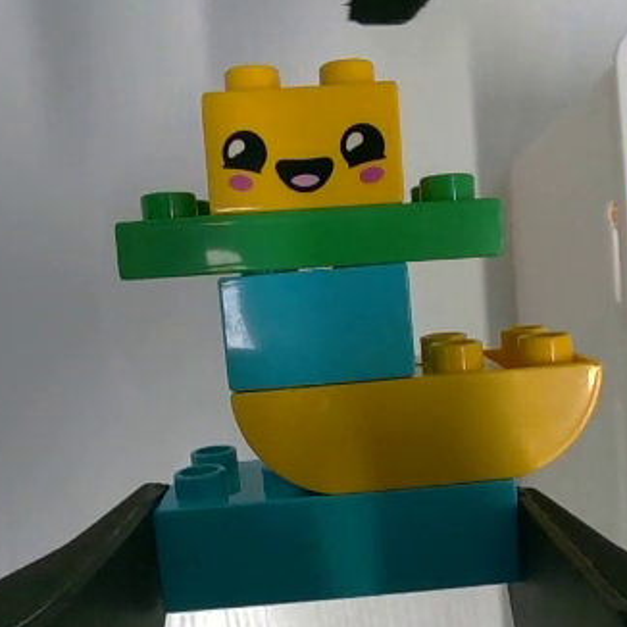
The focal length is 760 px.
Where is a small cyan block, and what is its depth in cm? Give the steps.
Pixel: (308, 327)
Opposite edges: (223, 336), (411, 318)
Apparent size = sqrt((411 - 223)^2 + (336 - 318)^2) = 189 px
Physical size: about 3.0 cm
Depth = focal length * physical size / apparent size = 760 * 3.0 / 189 = 12.1 cm
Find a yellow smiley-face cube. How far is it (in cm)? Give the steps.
Pixel: (287, 145)
Opposite edges: (204, 141), (398, 129)
Apparent size = sqrt((398 - 204)^2 + (141 - 129)^2) = 194 px
Physical size: about 3.0 cm
Depth = focal length * physical size / apparent size = 760 * 3.0 / 194 = 11.8 cm
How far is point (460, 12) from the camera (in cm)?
32.3
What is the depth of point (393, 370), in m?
0.124
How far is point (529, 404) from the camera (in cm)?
12.5
